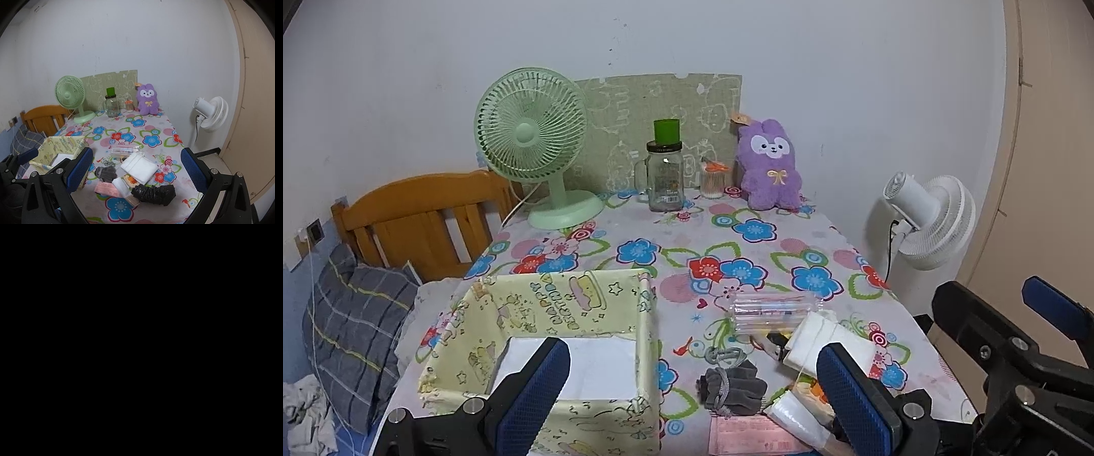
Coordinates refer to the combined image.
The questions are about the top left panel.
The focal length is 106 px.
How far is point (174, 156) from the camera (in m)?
0.345
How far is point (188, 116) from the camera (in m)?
0.852
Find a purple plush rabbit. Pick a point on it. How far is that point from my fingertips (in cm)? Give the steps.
Where the fingertips would meet: pixel (137, 147), depth ≈ 12.9 cm
Purple plush rabbit: pixel (148, 100), depth ≈ 65.6 cm
Forward = object depth - fingertip depth = 65.6 - 12.9 = 52.7 cm
Right of the fingertips ≈ 7.1 cm
Down from the fingertips ≈ -14.8 cm
Total distance = √(forward² + right² + down²) = √(52.7² + 7.1² + (-14.8)²) = 55.2 cm
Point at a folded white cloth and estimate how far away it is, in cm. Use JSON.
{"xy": [139, 168], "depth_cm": 26.5}
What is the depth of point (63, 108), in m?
0.747
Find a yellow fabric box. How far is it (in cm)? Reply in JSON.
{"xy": [57, 152], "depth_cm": 35.1}
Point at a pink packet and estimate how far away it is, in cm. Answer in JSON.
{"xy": [106, 188], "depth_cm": 24.3}
